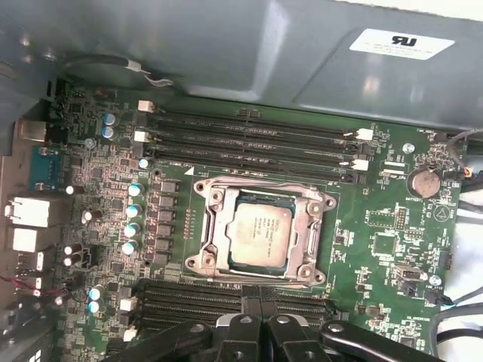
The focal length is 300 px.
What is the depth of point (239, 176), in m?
0.217
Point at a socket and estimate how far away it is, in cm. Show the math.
Pixel: (213, 240)
Edges: (203, 225), (319, 238)
Apparent span = sqrt((319 - 203)^2 + (238 - 225)^2) = 117 px
Real span: about 8.4 cm
Depth = focal length * real span / apparent span = 300 * 8.4 / 117 = 21.5 cm
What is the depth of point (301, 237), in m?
0.213
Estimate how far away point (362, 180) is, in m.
0.214
